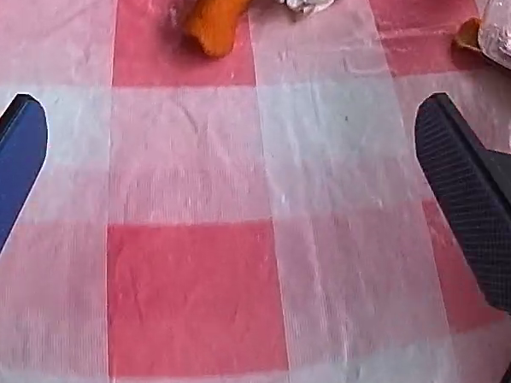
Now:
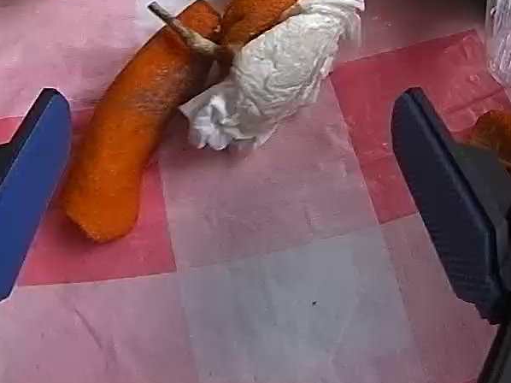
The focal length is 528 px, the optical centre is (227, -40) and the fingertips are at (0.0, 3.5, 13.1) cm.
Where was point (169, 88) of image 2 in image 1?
out of view
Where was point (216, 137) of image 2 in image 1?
out of view
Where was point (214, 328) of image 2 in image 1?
[278, 125]
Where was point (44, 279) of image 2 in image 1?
[159, 83]
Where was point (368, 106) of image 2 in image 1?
[388, 7]
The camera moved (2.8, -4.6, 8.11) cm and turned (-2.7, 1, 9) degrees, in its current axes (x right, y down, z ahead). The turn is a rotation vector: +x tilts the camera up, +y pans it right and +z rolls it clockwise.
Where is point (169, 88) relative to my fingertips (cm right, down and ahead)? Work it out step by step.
Match in image 1: out of view, so can't triangulate
Depth by eye: about 14.2 cm
Right of the camera = (x - centre x) * depth / focal length = (169 - 227) * 14.2 / 528 = -1.6 cm
Down from the camera = (y - centre y) * depth / focal length = (88 - (-40)) * 14.2 / 528 = 3.4 cm
Offset = (right, down, depth) - fingertips = (-1.6, 3.4, 14.2) - (0.0, 3.5, 13.1) = (-1.6, -0.1, 1.1) cm
Between the fingers? maybe
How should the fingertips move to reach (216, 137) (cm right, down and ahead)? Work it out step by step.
Match in image 1: out of view, so can't triangulate
Depth by eye: about 13.7 cm
Right of the camera: about -0.3 cm
Down from the camera: about 4.8 cm
Offset = (right, down, depth) - fingertips = (-0.3, 4.8, 13.7) - (0.0, 3.5, 13.1) = (-0.3, 1.3, 0.6) cm
Between the fingers? maybe
